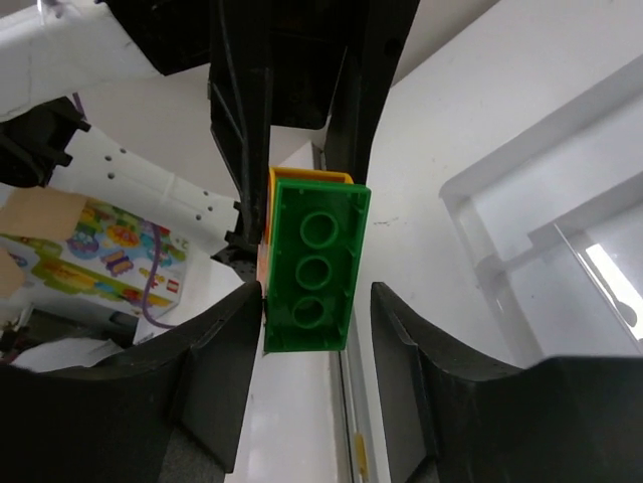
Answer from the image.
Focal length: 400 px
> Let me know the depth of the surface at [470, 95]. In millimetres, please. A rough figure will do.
536 mm.
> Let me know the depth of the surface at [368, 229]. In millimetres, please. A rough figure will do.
557 mm.
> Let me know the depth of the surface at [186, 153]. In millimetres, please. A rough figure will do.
766 mm.
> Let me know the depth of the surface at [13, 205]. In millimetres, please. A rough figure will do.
593 mm.
